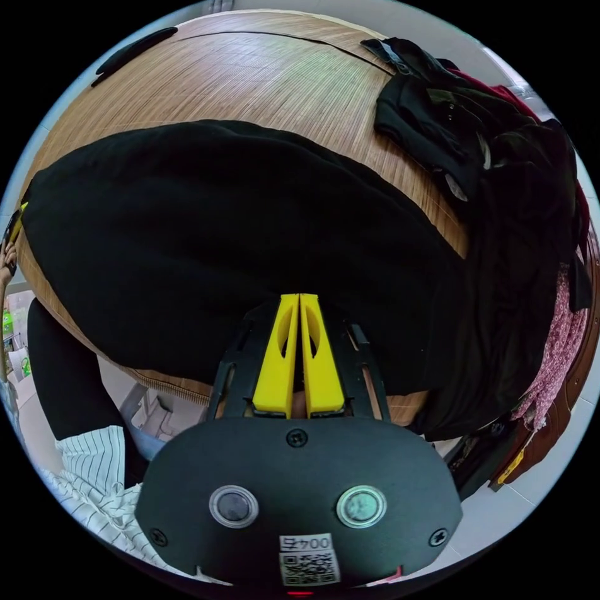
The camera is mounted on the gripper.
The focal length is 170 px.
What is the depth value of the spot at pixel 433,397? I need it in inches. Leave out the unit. 11.2
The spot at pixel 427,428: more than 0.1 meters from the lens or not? Yep.
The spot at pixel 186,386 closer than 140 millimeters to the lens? Nope.
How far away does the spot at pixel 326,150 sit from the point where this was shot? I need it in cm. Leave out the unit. 19.5
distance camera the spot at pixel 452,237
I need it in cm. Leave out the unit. 27.2
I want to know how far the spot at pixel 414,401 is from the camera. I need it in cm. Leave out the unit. 28.9
